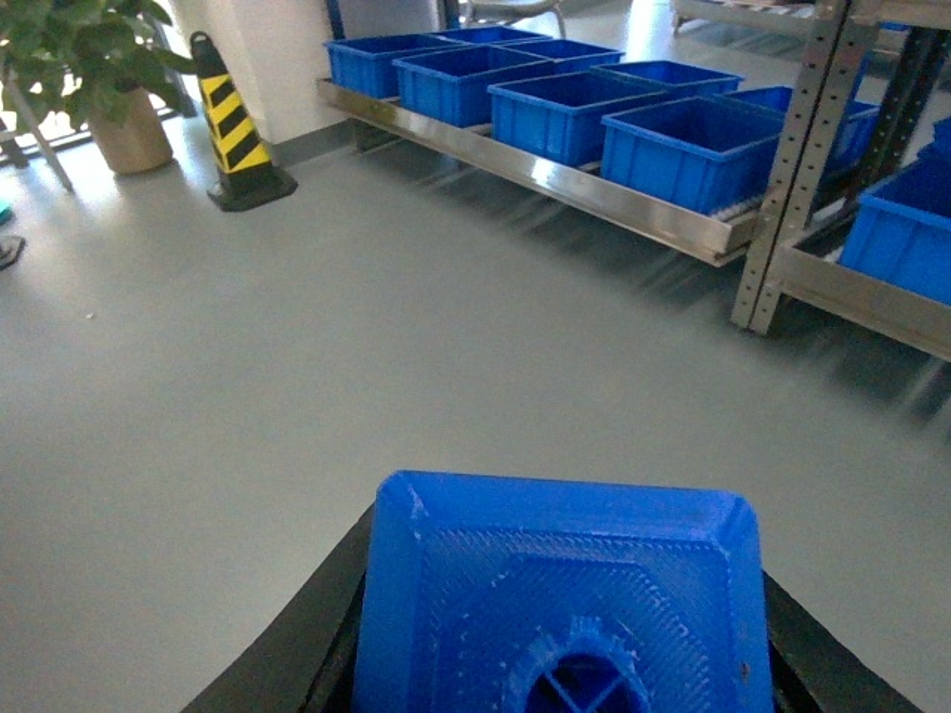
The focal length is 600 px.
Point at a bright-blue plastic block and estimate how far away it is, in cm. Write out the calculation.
Location: (557, 588)
Edges: (364, 591), (764, 591)
Span in pixels = 764 - 364 = 400 px
Real span ~ 4.5 cm
Depth = focal length * real span / span in pixels = 600 * 4.5 / 400 = 6.8 cm
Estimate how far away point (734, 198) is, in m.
1.525
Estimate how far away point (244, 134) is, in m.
2.391
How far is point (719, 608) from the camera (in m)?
0.063
